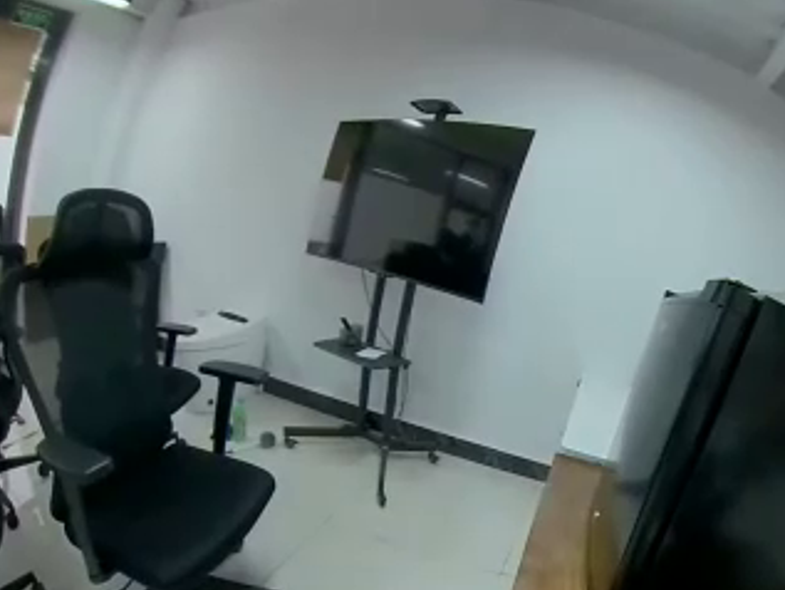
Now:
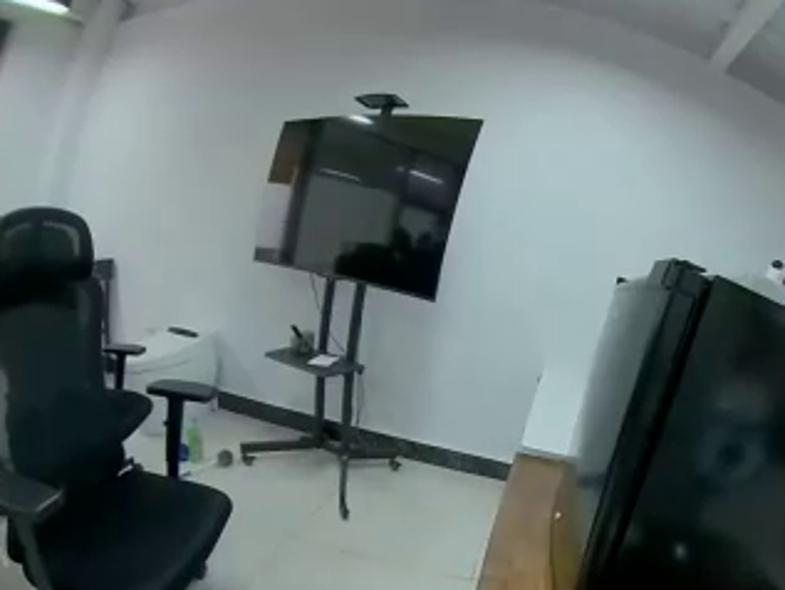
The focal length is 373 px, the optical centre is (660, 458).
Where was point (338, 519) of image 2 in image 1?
[375, 506]
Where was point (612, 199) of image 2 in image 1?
[657, 211]
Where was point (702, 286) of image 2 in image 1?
[751, 305]
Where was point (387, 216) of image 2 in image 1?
[435, 218]
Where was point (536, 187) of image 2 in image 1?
[583, 197]
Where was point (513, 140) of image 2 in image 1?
[563, 149]
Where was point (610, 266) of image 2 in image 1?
[656, 278]
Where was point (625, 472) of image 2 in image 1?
[668, 479]
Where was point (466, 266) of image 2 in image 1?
[514, 270]
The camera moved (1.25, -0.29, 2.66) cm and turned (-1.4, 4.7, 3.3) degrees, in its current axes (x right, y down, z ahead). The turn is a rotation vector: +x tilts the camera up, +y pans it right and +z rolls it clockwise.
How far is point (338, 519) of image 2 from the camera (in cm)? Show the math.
In image 1: (375, 506)
Lens distortion: too large to triangulate
Depth by eye ≈ 135.4 cm
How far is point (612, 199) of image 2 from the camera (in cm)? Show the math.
In image 1: (657, 211)
Lens distortion: too large to triangulate
Depth by eye ≈ 171.9 cm
